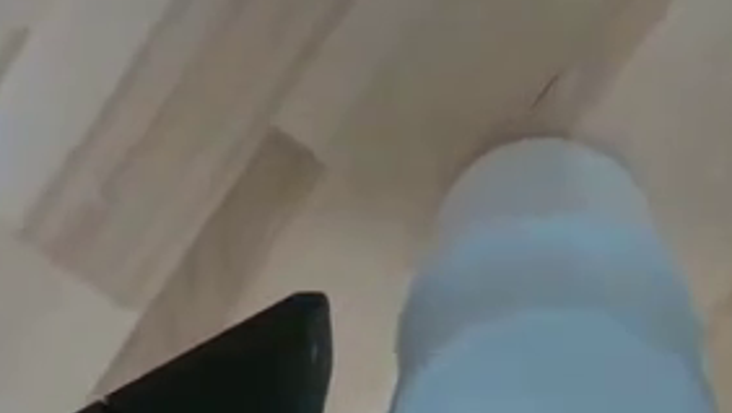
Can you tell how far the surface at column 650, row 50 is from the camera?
140 millimetres

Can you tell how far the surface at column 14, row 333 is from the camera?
179 millimetres

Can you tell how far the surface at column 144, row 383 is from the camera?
83 millimetres

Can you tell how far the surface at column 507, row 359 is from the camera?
84 millimetres

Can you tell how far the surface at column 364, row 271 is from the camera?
161 millimetres

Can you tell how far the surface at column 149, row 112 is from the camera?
161 millimetres

